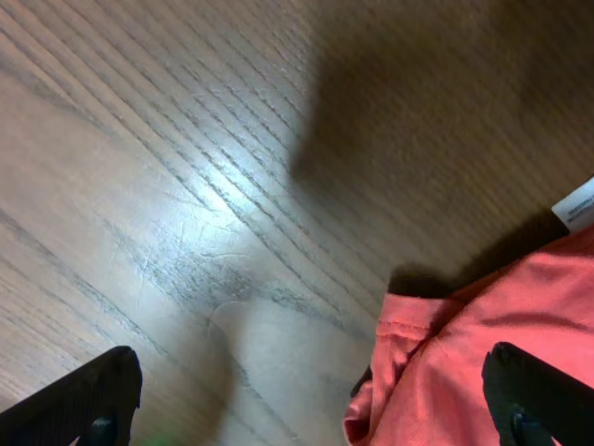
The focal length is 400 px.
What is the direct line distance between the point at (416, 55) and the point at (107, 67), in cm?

11.4 centimeters

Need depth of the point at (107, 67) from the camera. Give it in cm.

15.3 centimeters

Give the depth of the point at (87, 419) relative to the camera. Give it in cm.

7.6 centimeters

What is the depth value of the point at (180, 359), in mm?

199 millimeters

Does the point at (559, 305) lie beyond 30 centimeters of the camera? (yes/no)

no

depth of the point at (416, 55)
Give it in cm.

13.9 centimeters

